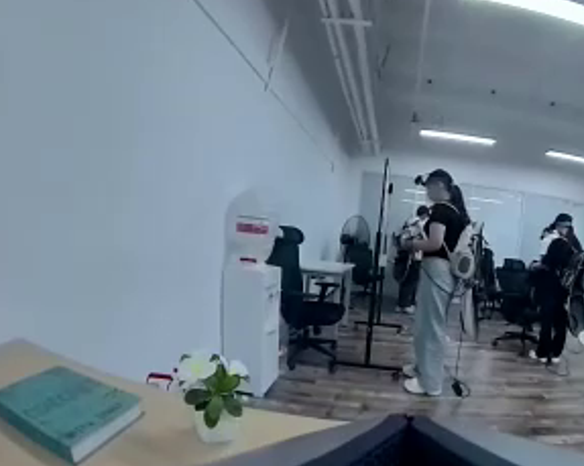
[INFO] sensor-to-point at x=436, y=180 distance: 6.4 ft.
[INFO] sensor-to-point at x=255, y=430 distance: 1.5 ft.
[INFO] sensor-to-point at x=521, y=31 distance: 7.9 ft.
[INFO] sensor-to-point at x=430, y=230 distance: 6.1 ft.
